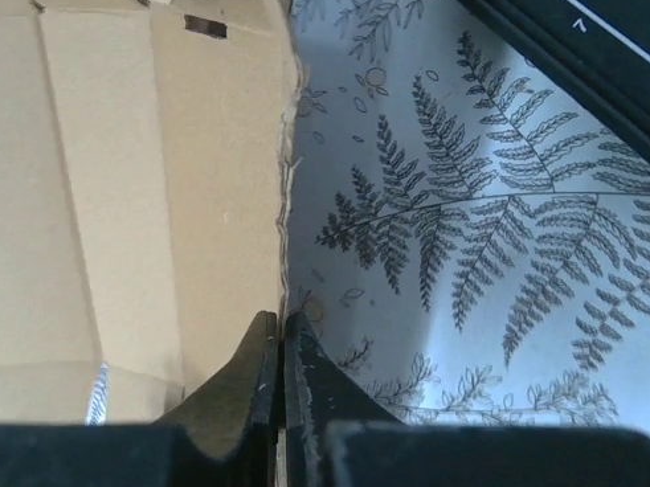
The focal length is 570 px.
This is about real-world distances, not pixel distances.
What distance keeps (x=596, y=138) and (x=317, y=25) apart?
109mm

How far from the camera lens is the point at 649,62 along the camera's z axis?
132 millimetres

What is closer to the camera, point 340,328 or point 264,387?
point 264,387

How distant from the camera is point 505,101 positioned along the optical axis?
0.572 ft

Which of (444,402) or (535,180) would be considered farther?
(444,402)

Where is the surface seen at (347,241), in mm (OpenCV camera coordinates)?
(8, -1, 215)

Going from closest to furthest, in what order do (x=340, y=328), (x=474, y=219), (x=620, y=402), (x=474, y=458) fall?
(x=474, y=458), (x=620, y=402), (x=474, y=219), (x=340, y=328)

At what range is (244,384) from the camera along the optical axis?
0.092 metres

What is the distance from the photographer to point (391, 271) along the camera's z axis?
8.02 inches

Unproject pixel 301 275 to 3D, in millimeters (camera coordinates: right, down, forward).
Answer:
(-10, 13, 231)

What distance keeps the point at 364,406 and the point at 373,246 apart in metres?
0.126

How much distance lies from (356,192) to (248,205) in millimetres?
49

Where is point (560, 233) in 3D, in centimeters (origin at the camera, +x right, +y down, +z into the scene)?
(6.6, -0.3, 16.7)

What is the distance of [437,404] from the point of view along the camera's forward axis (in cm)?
19.5

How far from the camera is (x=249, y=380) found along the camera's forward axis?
0.307 feet

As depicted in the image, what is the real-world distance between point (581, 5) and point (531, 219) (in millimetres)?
59

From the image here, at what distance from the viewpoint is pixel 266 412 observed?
0.263 feet

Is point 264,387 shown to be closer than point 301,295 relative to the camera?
Yes

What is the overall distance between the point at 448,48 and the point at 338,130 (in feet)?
0.161

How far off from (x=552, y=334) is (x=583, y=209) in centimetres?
3.7

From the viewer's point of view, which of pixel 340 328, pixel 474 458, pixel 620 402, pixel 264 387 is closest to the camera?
pixel 474 458

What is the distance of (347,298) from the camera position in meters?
0.216

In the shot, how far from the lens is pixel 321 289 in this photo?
224mm
